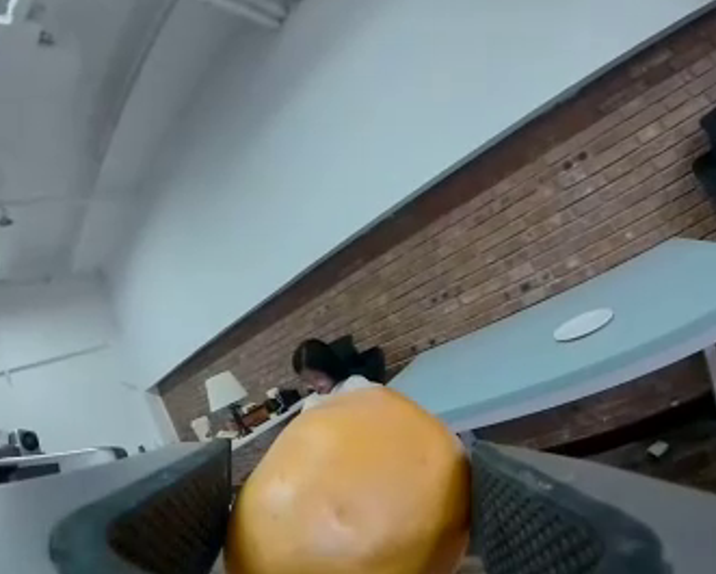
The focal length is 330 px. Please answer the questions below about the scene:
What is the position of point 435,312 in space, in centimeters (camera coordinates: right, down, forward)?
(37.4, 12.5, 154.7)

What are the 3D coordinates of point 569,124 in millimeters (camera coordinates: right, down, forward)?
(855, -648, 1109)

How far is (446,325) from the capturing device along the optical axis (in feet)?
5.003

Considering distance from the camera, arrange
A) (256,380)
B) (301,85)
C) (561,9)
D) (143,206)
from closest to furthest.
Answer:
1. (561,9)
2. (301,85)
3. (256,380)
4. (143,206)

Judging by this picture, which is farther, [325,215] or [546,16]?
[325,215]

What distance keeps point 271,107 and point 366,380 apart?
62.07 inches

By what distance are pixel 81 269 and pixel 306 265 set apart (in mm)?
3410

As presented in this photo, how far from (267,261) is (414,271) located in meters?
0.887

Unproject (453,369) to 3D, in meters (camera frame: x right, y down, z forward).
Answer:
(0.312, 0.269, 1.034)

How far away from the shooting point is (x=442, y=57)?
1201 millimetres

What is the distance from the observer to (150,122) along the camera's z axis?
2114 mm

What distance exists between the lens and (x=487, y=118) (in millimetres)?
1161

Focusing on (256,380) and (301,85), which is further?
(256,380)

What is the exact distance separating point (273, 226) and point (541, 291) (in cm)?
142.5

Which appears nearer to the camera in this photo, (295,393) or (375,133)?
(375,133)

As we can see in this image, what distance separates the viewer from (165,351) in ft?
9.424

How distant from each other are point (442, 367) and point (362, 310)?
2.322ft

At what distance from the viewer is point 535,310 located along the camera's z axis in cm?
119.4

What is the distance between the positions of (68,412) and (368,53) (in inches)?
167.79

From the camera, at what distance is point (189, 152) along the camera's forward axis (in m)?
2.169

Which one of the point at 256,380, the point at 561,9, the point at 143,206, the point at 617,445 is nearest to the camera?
the point at 561,9

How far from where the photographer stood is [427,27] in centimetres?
120.4

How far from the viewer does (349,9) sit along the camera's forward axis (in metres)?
1.365
